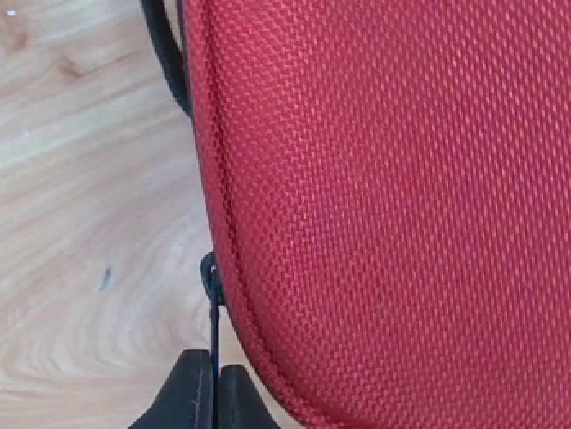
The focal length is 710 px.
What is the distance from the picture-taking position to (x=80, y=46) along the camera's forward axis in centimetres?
22.9

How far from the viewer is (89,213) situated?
0.23 metres

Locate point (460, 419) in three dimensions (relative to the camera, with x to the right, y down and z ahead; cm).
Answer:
(3.7, 4.4, 15.0)

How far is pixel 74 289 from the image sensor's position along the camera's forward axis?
9.24 inches

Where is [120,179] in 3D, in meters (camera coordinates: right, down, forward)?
(-0.055, -0.011, 0.232)

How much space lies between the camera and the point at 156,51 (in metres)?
0.23

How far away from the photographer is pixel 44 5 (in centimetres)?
22.9

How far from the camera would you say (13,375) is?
238 mm

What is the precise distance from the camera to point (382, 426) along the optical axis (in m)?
0.15

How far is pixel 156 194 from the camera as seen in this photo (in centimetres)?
23.1

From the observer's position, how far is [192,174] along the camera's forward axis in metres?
0.23
